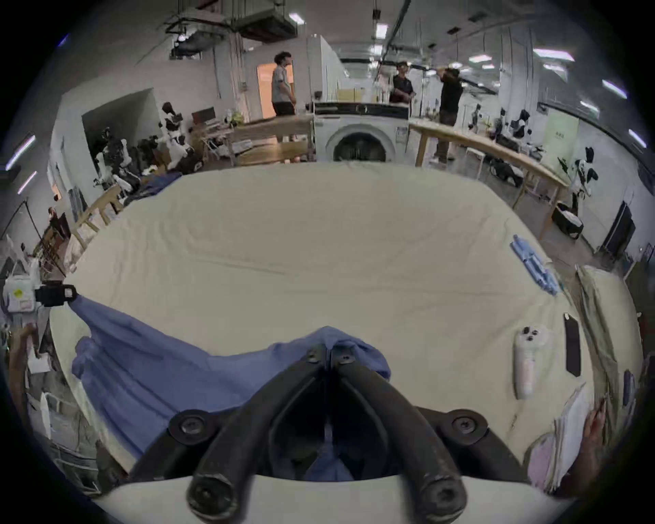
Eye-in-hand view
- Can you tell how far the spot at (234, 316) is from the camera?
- about 28.0cm
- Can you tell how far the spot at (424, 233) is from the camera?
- about 41.1cm
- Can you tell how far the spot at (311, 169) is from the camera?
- about 72.8cm
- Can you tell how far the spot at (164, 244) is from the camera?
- about 42.0cm
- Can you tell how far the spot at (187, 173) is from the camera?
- about 274.5cm
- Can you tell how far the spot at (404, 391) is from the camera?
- about 19.8cm
